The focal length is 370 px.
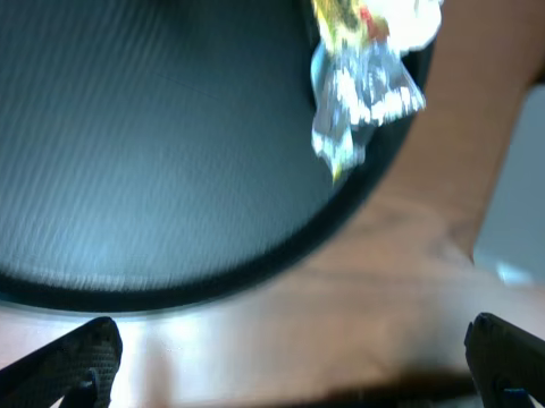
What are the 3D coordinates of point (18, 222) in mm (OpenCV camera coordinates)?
(-149, 11, 225)

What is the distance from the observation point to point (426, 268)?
0.337 m

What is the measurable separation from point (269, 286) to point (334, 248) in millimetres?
60

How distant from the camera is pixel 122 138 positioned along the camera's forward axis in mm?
223

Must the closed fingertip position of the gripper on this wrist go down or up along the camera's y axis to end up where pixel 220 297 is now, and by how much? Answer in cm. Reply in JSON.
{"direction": "down", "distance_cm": 3.2}

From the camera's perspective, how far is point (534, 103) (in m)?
0.288

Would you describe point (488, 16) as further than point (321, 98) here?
Yes

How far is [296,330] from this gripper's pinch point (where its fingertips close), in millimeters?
238

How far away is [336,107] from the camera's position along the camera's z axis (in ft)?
0.713

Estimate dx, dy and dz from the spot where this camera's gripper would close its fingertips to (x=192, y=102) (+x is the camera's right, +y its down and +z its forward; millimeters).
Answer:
(-53, -95, 131)

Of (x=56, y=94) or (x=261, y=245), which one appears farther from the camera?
(x=261, y=245)

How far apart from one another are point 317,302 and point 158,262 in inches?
5.42

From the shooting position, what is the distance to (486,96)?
28.4 centimetres

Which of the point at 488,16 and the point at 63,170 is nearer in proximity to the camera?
the point at 63,170

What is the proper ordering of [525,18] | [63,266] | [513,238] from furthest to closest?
1. [513,238]
2. [525,18]
3. [63,266]

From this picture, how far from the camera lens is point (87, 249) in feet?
0.792

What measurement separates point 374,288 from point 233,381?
0.148 m

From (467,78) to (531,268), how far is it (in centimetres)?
16.2

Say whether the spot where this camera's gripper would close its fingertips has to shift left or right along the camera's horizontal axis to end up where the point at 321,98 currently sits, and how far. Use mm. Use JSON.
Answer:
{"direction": "right", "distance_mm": 24}

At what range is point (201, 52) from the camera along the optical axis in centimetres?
21.7

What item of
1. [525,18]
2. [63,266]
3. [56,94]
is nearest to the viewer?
[56,94]

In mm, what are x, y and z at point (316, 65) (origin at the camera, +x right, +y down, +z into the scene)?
(27, -86, 227)

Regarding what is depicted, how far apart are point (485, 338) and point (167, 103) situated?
20.0 cm

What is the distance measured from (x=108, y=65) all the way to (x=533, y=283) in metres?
0.456

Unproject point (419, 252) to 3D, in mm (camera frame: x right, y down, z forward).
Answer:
(134, 44, 327)

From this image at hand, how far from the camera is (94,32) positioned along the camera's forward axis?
200 millimetres

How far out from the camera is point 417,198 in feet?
0.997
